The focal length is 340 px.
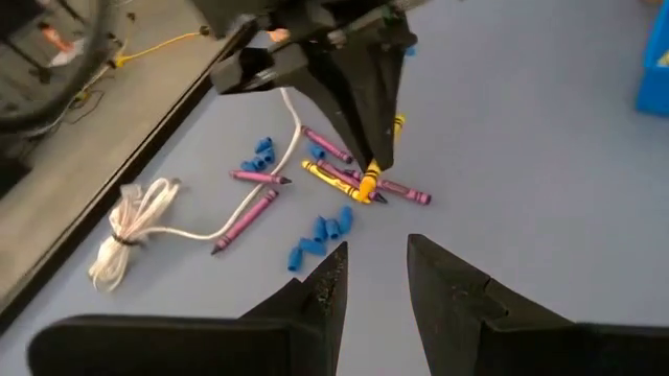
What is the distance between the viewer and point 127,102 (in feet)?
7.23

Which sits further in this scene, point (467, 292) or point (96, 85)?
point (96, 85)

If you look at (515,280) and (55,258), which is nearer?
(515,280)

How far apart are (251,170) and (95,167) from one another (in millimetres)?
2022

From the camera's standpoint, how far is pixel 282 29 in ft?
0.64

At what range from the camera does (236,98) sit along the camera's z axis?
0.47 m

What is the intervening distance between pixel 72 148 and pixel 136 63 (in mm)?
789

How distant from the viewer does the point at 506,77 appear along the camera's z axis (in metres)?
0.35

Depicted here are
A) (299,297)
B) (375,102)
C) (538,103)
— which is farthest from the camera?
(538,103)

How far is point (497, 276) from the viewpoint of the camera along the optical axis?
256mm

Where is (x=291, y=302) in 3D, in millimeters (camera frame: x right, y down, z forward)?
(-9, 21, 63)

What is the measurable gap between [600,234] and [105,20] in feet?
12.89

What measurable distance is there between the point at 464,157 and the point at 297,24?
20.4 centimetres

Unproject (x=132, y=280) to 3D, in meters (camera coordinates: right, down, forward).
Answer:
(-0.217, 0.094, 0.356)

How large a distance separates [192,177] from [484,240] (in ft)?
1.09

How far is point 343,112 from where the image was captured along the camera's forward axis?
0.20 meters

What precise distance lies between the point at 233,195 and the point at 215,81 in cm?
17.2

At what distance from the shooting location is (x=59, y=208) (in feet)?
6.00

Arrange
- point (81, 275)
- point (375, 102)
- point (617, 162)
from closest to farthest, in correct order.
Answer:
point (375, 102)
point (617, 162)
point (81, 275)

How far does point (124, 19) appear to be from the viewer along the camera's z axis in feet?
9.69

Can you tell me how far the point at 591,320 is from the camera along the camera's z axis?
0.735ft

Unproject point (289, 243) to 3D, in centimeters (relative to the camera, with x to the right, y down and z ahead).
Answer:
(-4.6, 5.0, 32.3)

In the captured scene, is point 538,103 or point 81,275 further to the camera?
point 81,275
